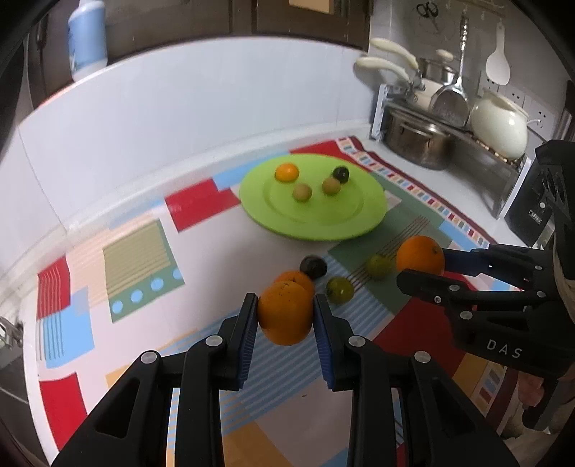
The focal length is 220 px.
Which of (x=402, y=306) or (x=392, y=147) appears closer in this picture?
(x=402, y=306)

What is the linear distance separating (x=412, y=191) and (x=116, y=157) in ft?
1.639

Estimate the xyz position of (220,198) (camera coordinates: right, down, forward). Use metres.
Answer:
(-0.099, -0.069, 0.323)

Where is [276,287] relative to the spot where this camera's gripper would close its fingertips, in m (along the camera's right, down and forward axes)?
(-0.004, -0.012, -0.018)

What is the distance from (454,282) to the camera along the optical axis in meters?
0.107

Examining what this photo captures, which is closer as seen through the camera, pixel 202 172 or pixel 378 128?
pixel 202 172

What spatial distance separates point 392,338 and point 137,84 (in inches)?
16.84

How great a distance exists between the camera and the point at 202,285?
0.739 feet

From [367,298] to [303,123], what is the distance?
0.359 meters

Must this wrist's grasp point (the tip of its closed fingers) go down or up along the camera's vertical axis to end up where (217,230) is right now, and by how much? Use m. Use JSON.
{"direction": "up", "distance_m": 0.052}

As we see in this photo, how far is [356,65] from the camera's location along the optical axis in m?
0.359

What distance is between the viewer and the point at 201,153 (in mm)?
320

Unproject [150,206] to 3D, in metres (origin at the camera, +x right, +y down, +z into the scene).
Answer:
(-0.208, -0.057, 0.293)

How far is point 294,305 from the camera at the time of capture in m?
0.104

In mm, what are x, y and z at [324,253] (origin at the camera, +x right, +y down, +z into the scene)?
(47, 11, 257)

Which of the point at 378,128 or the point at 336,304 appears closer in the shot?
the point at 336,304

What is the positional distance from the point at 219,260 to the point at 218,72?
10.81 inches

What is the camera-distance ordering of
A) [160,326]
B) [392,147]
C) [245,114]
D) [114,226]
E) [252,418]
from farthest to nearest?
[392,147] → [245,114] → [114,226] → [160,326] → [252,418]

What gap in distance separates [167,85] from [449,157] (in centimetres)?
60.6

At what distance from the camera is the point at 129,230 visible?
0.272 meters

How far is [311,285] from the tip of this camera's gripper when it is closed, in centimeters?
7.1

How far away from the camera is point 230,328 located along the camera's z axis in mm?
93

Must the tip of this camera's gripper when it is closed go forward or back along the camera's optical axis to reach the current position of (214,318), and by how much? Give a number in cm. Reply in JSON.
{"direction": "forward", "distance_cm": 7.0}

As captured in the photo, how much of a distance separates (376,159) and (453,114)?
0.227m

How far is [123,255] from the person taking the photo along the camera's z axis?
0.815 feet

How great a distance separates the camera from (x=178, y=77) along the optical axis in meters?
0.215

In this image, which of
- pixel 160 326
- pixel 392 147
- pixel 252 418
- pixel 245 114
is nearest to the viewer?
pixel 252 418
